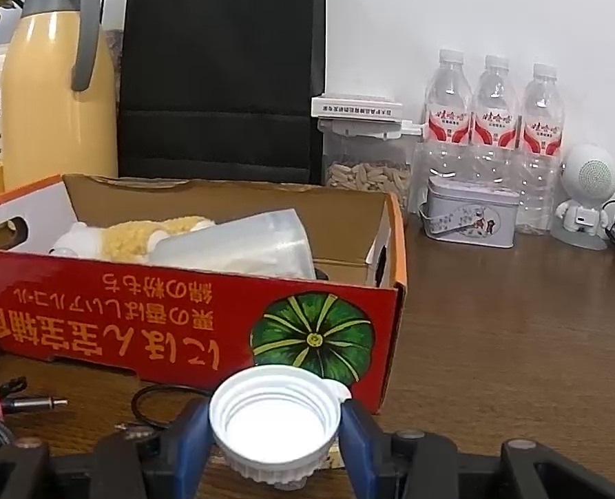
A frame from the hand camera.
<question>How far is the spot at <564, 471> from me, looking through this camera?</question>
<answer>The spot at <564, 471> sits about 7.7 cm away.</answer>
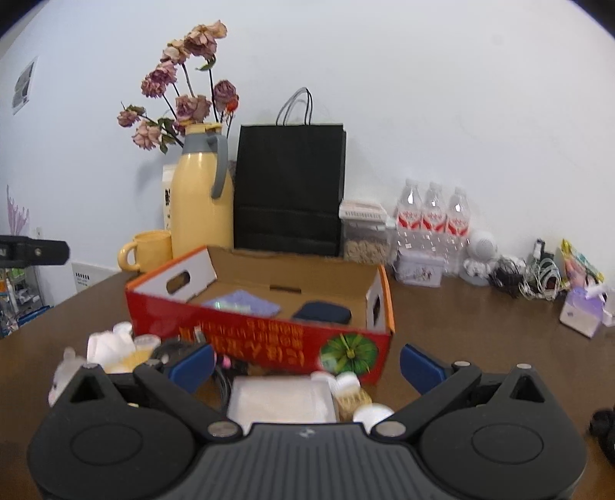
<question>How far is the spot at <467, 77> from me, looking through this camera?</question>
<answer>The spot at <467, 77> sits about 51.5 cm away.</answer>
